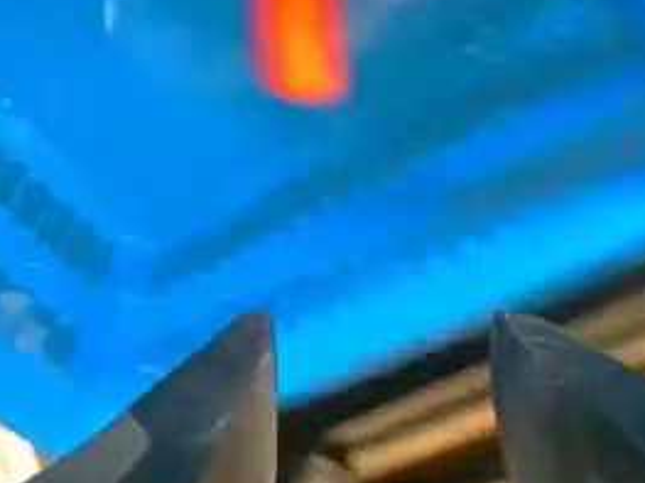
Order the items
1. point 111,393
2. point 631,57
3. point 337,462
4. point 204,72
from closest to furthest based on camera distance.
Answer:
point 631,57 < point 204,72 < point 111,393 < point 337,462

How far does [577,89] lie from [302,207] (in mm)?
66

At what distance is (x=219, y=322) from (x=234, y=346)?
0.315 feet

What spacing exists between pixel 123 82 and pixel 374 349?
7.9 cm

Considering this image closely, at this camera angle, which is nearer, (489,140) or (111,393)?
(489,140)

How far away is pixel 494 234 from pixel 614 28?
47mm

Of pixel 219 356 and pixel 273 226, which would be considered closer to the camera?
pixel 219 356

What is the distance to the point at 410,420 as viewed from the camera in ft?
0.774

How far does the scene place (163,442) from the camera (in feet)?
0.223

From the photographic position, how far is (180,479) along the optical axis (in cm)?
6.2

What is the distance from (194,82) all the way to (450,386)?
114mm

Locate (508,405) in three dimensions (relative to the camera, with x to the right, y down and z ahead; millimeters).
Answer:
(23, 20, 97)

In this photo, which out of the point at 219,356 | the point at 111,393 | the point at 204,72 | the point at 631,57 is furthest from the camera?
the point at 111,393

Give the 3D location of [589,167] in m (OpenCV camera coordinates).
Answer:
(0.048, -0.013, 0.143)

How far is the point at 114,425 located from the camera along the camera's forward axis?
0.071m

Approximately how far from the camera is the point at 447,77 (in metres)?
0.167

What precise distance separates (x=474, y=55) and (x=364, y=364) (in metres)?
0.067

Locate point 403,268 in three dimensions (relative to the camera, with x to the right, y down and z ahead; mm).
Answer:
(16, 5, 161)

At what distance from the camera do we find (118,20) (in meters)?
0.162

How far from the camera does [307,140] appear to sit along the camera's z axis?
0.590 ft

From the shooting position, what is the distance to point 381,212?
0.564 feet

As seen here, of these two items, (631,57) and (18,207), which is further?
(18,207)

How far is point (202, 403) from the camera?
7.6 centimetres
